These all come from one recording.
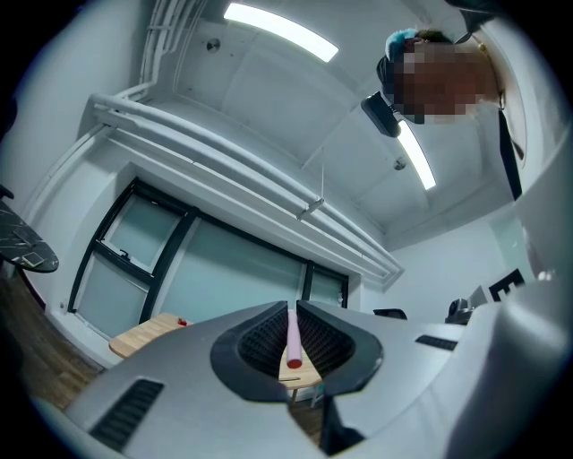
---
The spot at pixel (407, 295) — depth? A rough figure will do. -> about 1.9 m
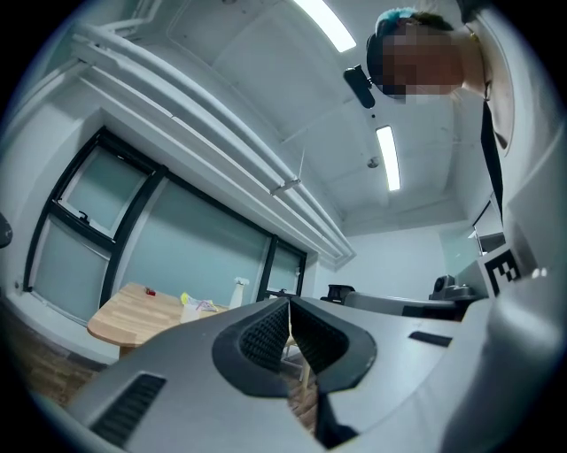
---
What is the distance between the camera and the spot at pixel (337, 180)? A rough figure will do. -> about 2.7 m
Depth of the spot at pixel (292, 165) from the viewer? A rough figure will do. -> about 2.1 m
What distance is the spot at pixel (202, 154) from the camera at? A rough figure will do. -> about 1.1 m
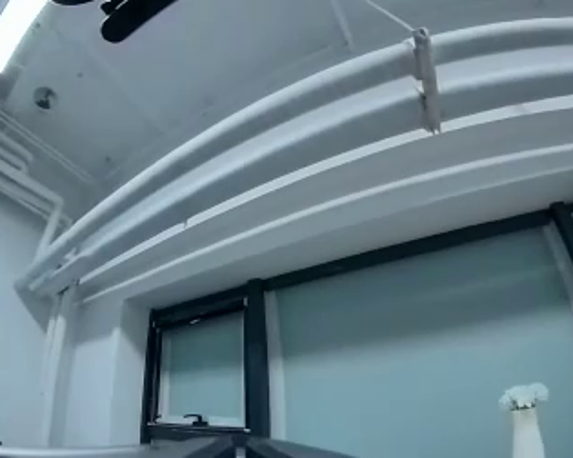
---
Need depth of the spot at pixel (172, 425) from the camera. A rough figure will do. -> about 1.3 m
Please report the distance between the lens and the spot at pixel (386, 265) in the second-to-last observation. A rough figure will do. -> about 2.4 m
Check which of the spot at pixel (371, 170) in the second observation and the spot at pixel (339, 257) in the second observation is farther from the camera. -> the spot at pixel (339, 257) in the second observation
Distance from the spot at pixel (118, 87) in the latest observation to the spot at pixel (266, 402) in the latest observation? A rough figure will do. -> about 2.5 m
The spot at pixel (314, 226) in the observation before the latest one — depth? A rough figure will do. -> about 2.0 m
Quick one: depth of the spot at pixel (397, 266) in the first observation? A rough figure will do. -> about 2.1 m
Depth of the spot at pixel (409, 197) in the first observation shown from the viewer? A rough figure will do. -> about 2.2 m
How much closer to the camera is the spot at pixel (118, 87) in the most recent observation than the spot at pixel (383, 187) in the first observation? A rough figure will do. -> 0.3 m
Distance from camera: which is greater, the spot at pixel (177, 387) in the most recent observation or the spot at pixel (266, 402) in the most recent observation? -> the spot at pixel (177, 387) in the most recent observation
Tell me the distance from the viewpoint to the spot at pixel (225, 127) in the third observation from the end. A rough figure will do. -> about 1.5 m
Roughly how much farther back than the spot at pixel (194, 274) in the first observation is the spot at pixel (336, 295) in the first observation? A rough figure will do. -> about 0.9 m
